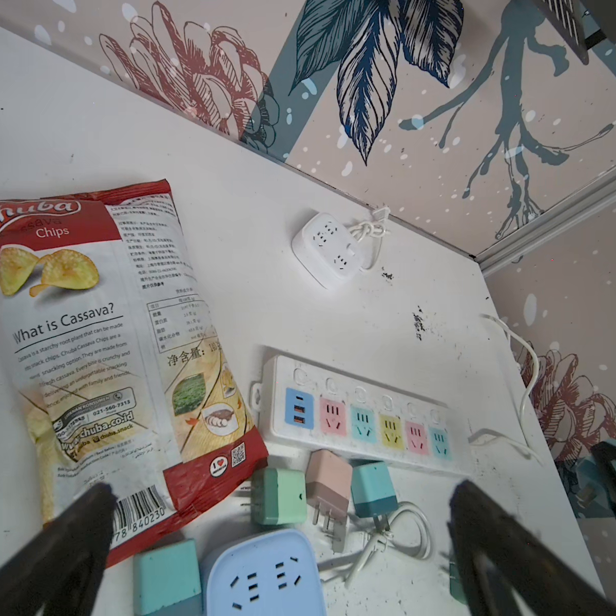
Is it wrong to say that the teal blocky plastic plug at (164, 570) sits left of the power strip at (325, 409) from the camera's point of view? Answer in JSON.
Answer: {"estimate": "no"}
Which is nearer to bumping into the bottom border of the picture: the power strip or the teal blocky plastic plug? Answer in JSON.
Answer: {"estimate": "the teal blocky plastic plug"}
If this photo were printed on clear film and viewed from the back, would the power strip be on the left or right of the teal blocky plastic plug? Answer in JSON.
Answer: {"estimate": "left"}
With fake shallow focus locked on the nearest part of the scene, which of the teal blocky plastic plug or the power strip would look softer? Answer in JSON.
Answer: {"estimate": "the power strip"}
